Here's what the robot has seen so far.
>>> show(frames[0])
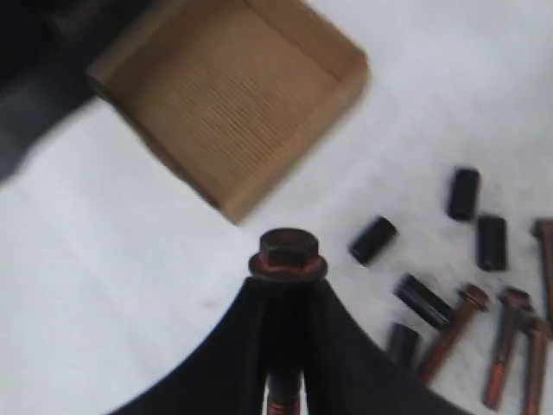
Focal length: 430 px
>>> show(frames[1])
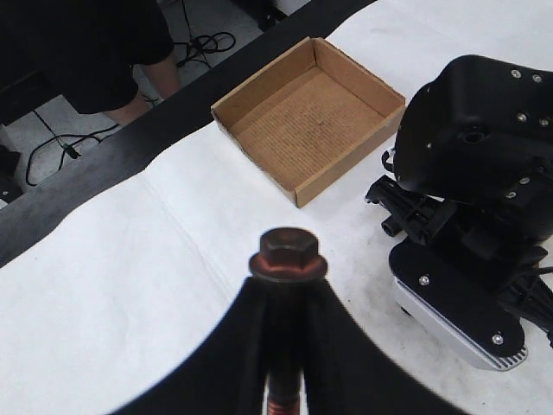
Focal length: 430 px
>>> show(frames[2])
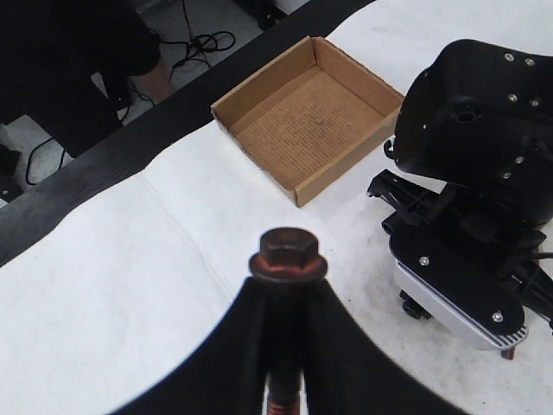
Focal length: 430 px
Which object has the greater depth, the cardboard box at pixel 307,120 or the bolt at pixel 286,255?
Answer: cardboard box
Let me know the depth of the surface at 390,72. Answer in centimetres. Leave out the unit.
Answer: 51.8
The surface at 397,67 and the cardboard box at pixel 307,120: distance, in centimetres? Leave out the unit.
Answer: 13.1
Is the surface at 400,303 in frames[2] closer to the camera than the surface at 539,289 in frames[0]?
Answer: No.
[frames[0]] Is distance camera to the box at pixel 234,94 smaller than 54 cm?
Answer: Yes.
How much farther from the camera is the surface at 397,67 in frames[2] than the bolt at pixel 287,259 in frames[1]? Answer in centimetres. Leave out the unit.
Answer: 41.6
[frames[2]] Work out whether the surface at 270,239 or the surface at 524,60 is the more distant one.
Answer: surface at 524,60
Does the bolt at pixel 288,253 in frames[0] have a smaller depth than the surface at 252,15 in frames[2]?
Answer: Yes.
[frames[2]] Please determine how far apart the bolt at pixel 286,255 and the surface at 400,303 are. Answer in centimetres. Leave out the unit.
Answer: 31.4
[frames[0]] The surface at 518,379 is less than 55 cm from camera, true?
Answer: Yes.
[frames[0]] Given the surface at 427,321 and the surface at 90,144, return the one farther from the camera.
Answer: surface at 90,144
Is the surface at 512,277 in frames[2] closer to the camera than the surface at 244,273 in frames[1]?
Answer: Yes.
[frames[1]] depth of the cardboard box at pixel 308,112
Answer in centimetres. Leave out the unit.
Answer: 50.7
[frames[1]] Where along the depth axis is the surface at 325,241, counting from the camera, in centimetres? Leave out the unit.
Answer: 42.5
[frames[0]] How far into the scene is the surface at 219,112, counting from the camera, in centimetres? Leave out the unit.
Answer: 30.3
